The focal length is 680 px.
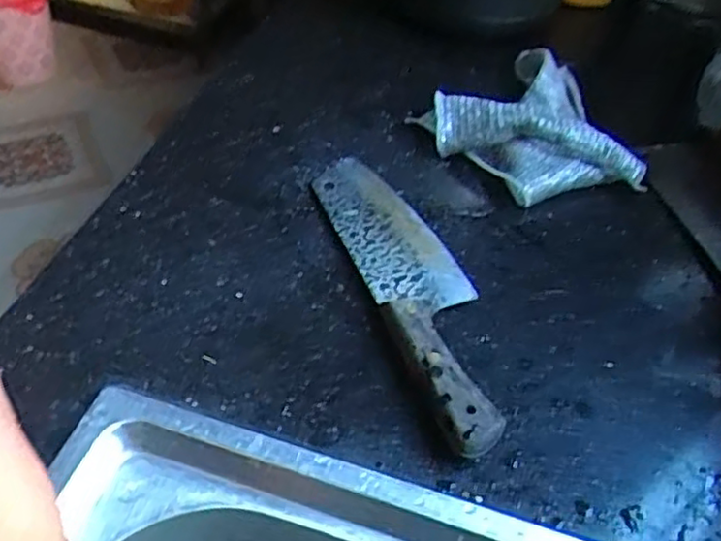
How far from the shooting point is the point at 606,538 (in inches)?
15.53

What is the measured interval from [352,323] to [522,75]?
0.37 m

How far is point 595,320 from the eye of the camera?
1.670 ft

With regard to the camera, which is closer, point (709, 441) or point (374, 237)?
point (709, 441)

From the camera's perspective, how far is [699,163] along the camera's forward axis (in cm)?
65.8

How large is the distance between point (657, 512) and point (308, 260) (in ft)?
0.96

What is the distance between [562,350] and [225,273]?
0.26m

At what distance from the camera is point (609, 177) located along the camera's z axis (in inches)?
23.98

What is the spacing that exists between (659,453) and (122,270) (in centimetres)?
39.5

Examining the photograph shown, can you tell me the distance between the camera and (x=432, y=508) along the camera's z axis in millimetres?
392

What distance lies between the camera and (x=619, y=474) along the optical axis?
42.3 cm

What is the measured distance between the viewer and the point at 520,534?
384 millimetres

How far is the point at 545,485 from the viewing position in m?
0.42

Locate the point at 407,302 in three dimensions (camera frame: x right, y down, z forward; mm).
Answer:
(34, 23, 485)

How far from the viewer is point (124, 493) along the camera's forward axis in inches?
15.99

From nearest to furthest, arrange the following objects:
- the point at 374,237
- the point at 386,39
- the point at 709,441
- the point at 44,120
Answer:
the point at 709,441
the point at 374,237
the point at 386,39
the point at 44,120

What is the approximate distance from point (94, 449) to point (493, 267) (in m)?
0.32

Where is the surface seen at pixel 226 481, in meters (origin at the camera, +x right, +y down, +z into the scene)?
(-0.082, 0.129, 0.413)

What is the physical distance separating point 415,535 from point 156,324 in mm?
226

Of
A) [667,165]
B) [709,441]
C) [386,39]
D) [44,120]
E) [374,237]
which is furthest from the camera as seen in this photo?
[44,120]

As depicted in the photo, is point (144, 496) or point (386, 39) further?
point (386, 39)

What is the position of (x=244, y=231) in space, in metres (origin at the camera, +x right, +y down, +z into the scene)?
(-0.094, -0.032, 0.548)
